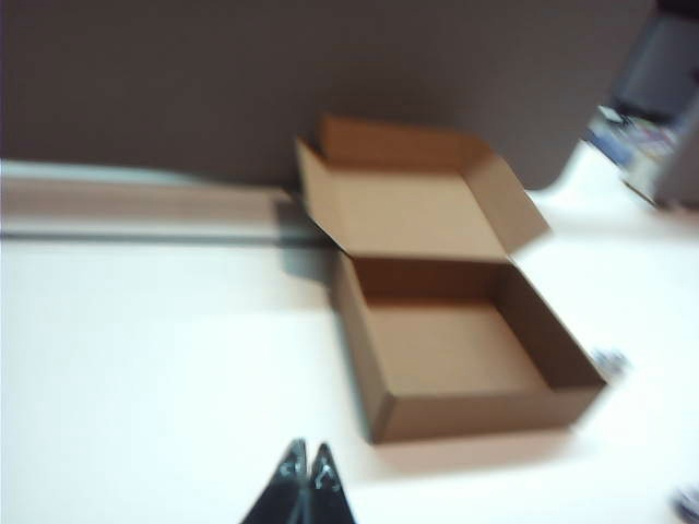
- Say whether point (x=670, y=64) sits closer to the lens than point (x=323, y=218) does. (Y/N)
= N
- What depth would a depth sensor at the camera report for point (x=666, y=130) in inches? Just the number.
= 49.8
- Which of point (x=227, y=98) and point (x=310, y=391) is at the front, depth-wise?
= point (x=310, y=391)
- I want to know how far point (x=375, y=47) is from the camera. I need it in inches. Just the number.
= 24.8
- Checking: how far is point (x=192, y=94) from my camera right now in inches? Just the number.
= 24.2
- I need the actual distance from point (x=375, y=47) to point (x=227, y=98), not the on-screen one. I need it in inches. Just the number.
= 7.8
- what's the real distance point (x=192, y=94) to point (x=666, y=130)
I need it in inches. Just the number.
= 46.8
